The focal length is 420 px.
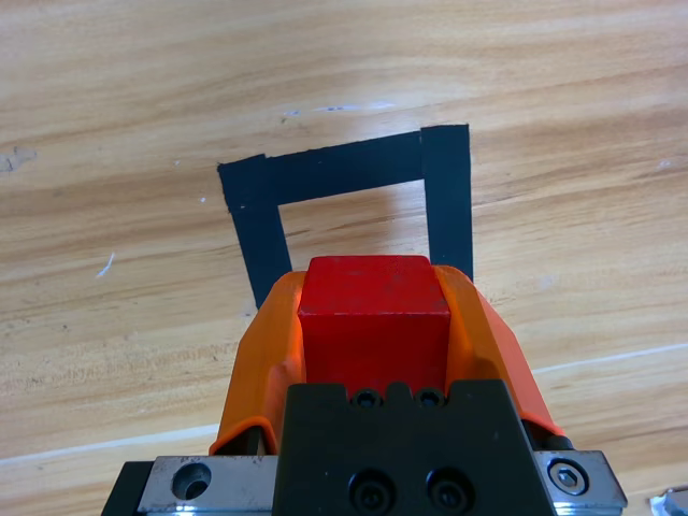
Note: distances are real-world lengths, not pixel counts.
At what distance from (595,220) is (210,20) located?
180mm

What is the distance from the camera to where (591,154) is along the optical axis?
0.18m

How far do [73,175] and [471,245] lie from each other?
0.17 m

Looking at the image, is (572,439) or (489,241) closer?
(489,241)

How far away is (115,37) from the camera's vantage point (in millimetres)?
150

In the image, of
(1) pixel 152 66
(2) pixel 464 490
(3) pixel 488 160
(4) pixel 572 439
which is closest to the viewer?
(2) pixel 464 490

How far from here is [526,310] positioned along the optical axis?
0.678ft

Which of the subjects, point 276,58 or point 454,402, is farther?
point 276,58

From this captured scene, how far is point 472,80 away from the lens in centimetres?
16.4

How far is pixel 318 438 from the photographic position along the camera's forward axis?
0.230ft

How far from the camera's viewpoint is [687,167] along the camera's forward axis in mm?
184

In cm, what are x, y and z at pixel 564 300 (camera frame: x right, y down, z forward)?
(10.9, 1.9, 20.6)

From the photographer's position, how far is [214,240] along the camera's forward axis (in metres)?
0.18

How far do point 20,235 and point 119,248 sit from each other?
40 millimetres

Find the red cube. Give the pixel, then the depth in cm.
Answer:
(373, 317), 11.2 cm

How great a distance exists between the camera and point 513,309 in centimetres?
20.6

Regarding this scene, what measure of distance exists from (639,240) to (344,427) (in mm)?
190

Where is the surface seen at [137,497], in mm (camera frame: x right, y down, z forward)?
(-36, 41, 72)
